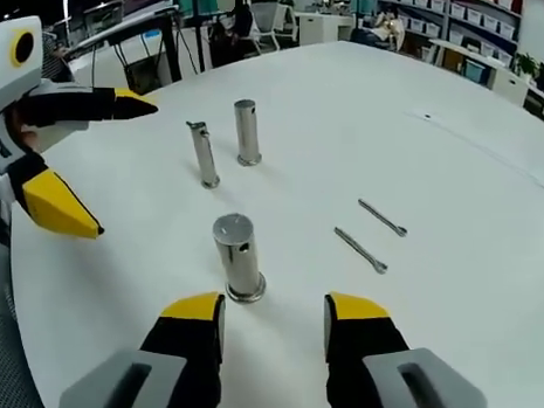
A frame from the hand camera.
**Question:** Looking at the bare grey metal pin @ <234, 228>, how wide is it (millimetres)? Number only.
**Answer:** 18

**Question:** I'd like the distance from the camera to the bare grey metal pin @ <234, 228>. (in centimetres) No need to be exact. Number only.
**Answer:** 11

